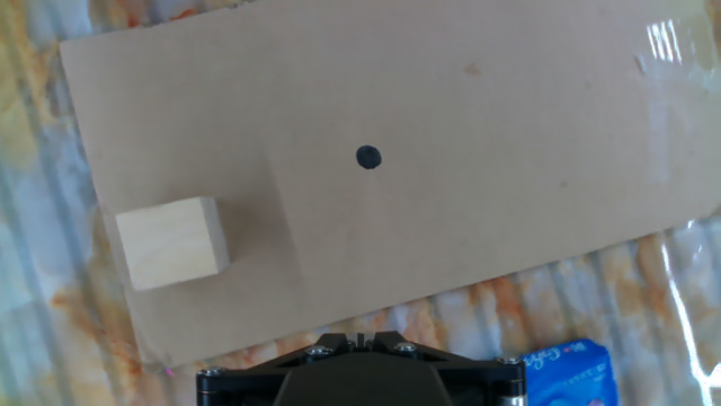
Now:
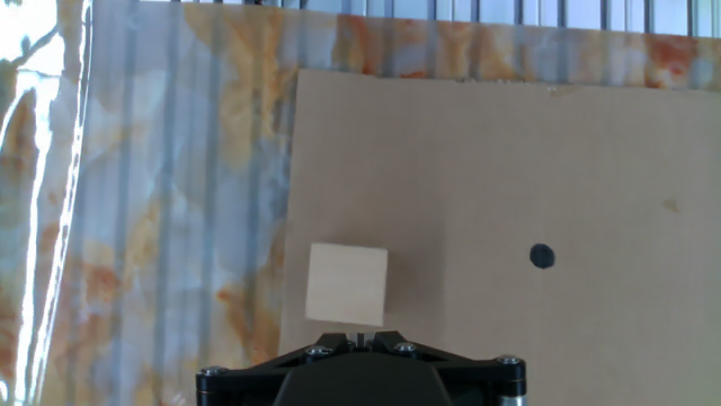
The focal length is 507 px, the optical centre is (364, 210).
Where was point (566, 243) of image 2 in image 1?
[387, 136]
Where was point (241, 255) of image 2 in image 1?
[64, 254]
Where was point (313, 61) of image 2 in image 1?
[72, 30]
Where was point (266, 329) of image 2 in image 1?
[117, 320]
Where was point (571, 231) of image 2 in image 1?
[386, 125]
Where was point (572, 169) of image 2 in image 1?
[370, 65]
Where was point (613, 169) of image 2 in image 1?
[407, 54]
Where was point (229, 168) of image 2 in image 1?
[18, 169]
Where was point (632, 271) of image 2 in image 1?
[452, 144]
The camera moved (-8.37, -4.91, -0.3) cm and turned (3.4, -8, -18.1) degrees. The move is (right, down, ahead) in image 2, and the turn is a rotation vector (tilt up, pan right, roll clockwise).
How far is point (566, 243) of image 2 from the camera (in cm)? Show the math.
Same point in image 1: (387, 136)
Lens distortion: small
Without the rotation = (387, 136) rotated by (-3.4, 8, 18.1) degrees = (475, 187)
Parallax in x = 475 - 566 = -91 px
Pixels from centre = 475 - 364 = 111 px
Depth = (focal length · move right - pixels from centre · move ahead) / parallax = (507 · (-8.37) - 111 · (-0.3)) / (-91) = (-4243.59 - (-33.3)) / (-91) = -4210.29 / (-91) = 46.3 cm
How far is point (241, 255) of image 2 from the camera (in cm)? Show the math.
Same point in image 1: (64, 254)
Lens distortion: small
Without the rotation = (64, 254) rotated by (-3.4, 8, 18.1) degrees = (148, 201)
Parallax in x = 148 - 241 = -93 px
Pixels from centre = 148 - 364 = -216 px
Depth = (focal length · move right - pixels from centre · move ahead) / parallax = (507 · (-8.37) - (-216) · (-0.3)) / (-93) = (-4243.59 - 64.8) / (-93) = -4308.39 / (-93) = 46.3 cm
